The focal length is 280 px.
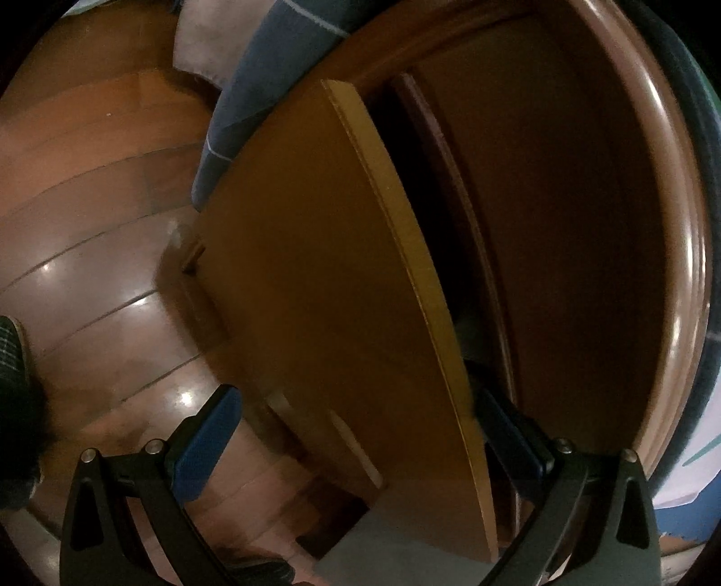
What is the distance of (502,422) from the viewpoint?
0.085 m

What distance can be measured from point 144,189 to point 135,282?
14.8 centimetres

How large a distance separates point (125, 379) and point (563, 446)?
0.405m

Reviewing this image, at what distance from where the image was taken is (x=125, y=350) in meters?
0.253

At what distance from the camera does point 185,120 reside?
33.4 cm

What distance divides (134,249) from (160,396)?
0.200 m

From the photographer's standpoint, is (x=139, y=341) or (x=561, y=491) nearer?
(x=561, y=491)

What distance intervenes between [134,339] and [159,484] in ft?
1.048

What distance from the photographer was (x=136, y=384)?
257 mm

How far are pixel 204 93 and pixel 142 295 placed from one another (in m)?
0.404

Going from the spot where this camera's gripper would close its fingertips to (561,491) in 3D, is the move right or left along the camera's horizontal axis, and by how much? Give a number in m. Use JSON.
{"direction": "right", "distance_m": 0.053}

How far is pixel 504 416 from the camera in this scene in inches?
3.35

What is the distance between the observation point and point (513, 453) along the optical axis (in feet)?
0.245

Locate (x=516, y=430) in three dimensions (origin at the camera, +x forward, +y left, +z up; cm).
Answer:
(7.6, -5.3, -4.2)

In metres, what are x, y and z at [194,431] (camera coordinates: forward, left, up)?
(0.071, 0.053, -0.040)

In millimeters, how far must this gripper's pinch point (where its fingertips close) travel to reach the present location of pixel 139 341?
311

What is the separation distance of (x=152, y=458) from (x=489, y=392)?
12.0 centimetres

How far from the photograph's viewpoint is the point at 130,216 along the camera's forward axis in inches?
11.01

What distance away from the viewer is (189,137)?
342mm

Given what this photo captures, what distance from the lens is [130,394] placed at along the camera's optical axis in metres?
0.247

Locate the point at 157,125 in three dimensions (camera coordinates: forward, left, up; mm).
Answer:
(296, 337, 301)
